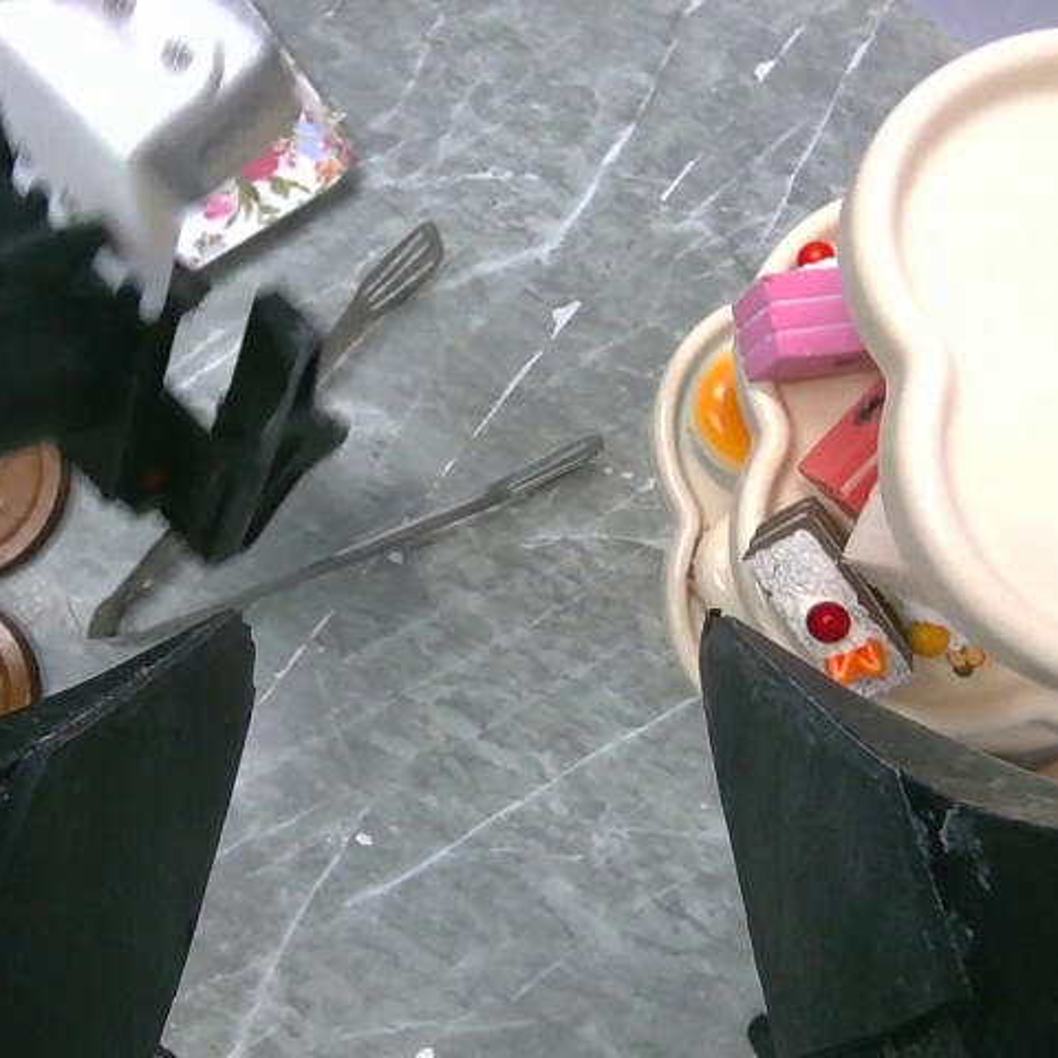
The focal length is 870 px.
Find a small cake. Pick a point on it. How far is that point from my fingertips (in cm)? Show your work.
Where the fingertips would meet: at (474, 631), depth ≈ 14.9 cm
Small cake: at (829, 607), depth ≈ 28.4 cm
Ahead = object depth - fingertip depth = 28.4 - 14.9 = 13.5 cm
Right of the fingertips ≈ 11.2 cm
Down from the fingertips ≈ 0.9 cm
Straight-line distance = √(ahead² + right² + down²) = √(13.5² + 11.2² + 0.9²) = 17.6 cm
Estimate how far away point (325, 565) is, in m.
0.454
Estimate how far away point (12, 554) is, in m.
0.444
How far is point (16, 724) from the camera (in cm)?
9.4
